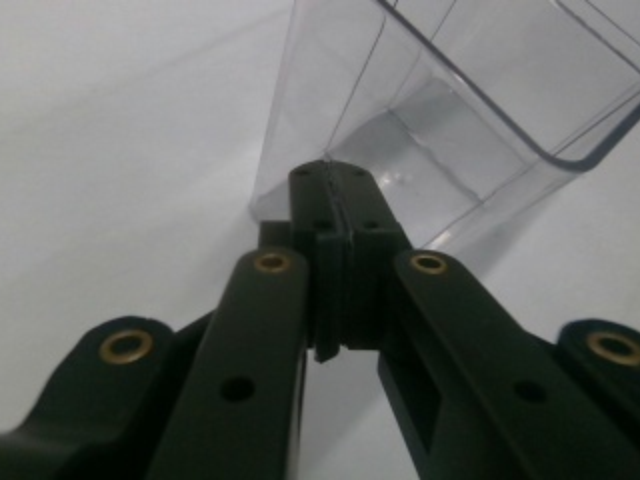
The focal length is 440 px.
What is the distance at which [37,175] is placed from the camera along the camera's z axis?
14.6cm

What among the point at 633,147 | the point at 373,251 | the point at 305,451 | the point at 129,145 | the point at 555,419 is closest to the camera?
the point at 555,419

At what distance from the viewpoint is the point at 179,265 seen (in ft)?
0.479

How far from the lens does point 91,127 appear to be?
15.9cm

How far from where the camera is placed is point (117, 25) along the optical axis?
182 mm

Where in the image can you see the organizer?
[473, 111]

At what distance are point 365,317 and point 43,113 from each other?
14.6cm

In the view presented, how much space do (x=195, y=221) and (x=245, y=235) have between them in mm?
19

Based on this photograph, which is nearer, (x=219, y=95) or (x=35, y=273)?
(x=35, y=273)

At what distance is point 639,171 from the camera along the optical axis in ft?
0.725

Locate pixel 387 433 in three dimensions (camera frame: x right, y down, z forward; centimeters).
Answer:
(2.2, 6.2, 14.1)

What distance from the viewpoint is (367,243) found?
0.087m

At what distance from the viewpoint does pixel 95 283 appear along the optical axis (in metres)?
0.137

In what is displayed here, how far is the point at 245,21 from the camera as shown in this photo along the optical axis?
202mm

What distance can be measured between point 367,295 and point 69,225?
10.9 centimetres

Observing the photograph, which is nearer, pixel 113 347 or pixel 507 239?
pixel 113 347

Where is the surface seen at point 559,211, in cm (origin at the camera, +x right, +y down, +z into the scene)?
(10.5, -1.3, 19.6)
